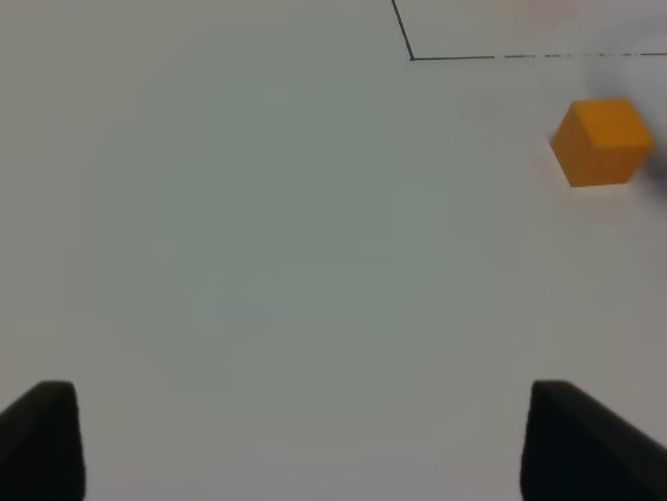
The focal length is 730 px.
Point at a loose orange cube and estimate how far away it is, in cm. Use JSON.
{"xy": [604, 144], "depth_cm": 36.9}
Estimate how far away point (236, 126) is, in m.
0.407
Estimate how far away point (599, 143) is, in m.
0.370
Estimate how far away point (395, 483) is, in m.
0.277
